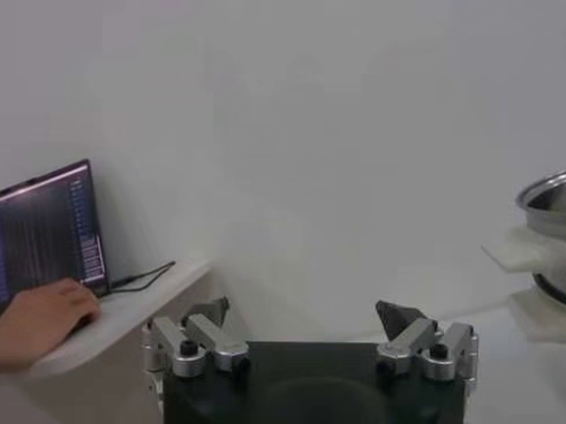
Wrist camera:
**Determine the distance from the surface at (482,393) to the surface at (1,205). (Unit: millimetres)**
~895 millimeters

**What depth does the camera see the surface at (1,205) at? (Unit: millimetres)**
768 millimeters.

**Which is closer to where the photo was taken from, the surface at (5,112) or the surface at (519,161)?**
That would be the surface at (519,161).

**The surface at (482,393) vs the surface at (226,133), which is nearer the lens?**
The surface at (482,393), it seems.

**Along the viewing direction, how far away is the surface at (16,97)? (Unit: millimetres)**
About 771 millimeters.

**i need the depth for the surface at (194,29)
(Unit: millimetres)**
Somewhere near 671 millimeters.

